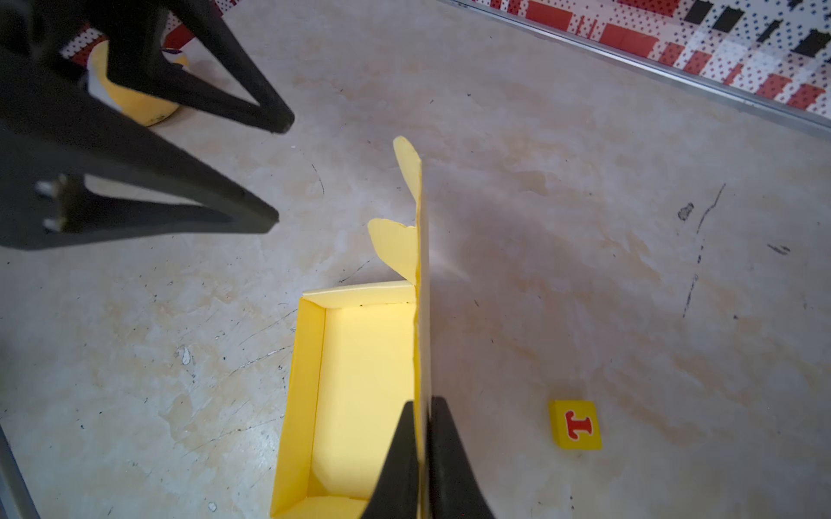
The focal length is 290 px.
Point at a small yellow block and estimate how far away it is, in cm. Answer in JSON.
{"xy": [575, 427], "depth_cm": 21.3}
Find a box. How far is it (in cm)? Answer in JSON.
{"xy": [362, 337], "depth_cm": 26.5}
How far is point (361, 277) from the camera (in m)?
0.30
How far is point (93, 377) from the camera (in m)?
0.29
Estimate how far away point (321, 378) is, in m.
0.26
